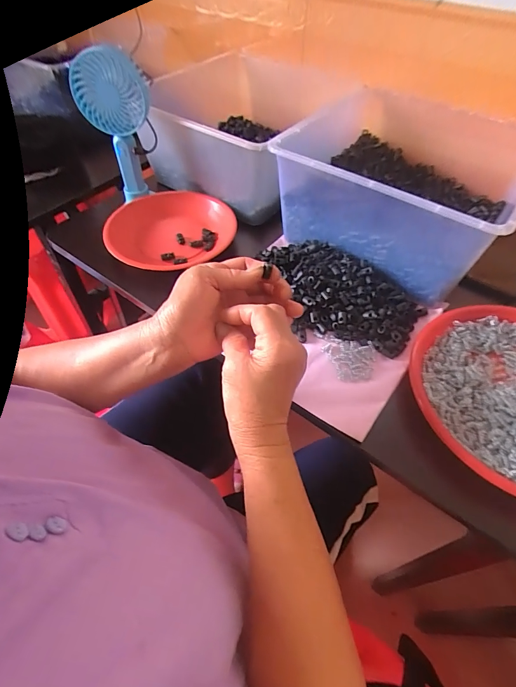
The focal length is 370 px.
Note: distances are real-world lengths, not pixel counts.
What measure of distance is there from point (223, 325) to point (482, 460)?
27.8 cm

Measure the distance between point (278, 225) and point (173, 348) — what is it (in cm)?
32.8

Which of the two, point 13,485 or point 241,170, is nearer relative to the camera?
point 13,485

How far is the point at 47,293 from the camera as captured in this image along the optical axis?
3.454ft

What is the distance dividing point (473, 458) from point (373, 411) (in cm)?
9.9

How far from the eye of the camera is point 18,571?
0.622 ft

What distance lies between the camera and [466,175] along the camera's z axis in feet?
2.187

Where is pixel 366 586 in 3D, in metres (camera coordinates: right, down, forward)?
(0.281, 0.632, 0.949)

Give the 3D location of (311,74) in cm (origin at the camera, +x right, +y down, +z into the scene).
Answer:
(9.1, -46.1, 62.7)

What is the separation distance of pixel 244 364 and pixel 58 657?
7.78 inches

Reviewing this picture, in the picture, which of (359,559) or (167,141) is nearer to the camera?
(167,141)

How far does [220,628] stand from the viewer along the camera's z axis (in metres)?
0.254

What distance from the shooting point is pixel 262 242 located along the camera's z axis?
59.8 centimetres

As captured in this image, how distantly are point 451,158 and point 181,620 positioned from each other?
30.34 inches

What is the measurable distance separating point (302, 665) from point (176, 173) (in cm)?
64.8

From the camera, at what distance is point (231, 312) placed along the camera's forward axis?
1.108ft

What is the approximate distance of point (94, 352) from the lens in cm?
36.4

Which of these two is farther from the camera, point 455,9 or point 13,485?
point 455,9

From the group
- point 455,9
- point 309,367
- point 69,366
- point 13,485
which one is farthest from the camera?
point 455,9

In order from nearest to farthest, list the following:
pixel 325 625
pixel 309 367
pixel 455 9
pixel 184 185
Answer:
1. pixel 325 625
2. pixel 309 367
3. pixel 455 9
4. pixel 184 185

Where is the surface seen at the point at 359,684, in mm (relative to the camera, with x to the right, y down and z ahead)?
(68, 227, 243)

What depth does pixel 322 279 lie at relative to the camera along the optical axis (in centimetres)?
47.0

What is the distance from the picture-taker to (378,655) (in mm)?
503
